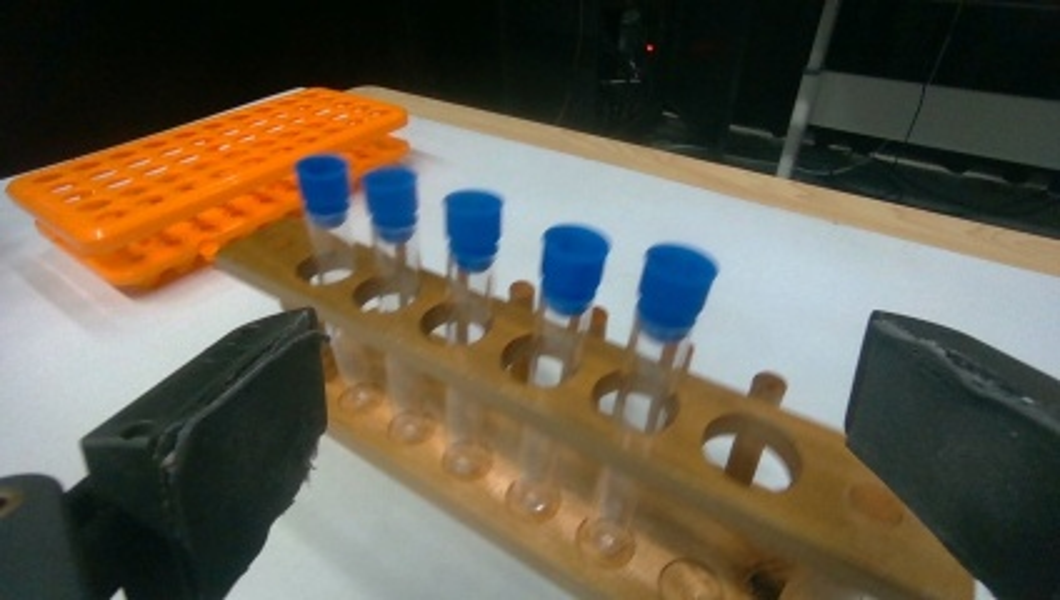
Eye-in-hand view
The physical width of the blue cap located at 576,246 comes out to 1.5cm.
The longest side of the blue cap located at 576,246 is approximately 2.2cm.
